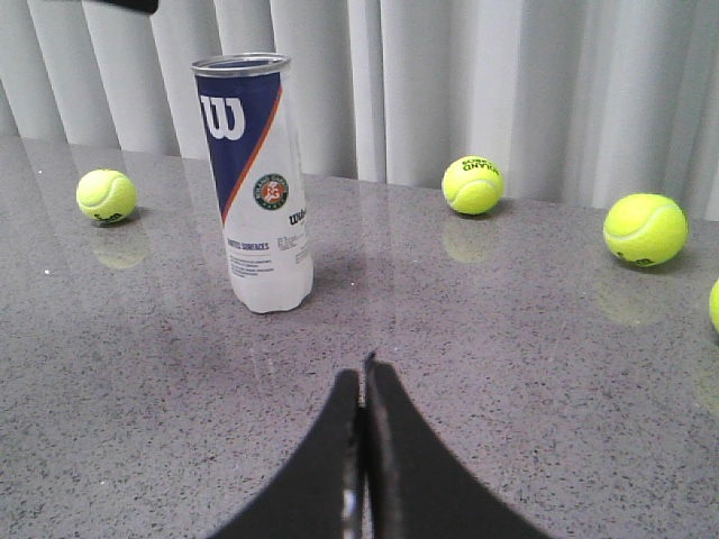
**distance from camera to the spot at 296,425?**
36.6 centimetres

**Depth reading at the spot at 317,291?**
51.8 centimetres

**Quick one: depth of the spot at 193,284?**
54.6 centimetres

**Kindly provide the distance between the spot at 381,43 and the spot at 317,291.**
34.5 centimetres

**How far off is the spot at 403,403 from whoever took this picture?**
9.6 centimetres

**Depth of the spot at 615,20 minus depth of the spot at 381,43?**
-10.4 centimetres

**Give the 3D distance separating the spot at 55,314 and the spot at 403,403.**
50.0 centimetres

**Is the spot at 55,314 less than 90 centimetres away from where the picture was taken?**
Yes

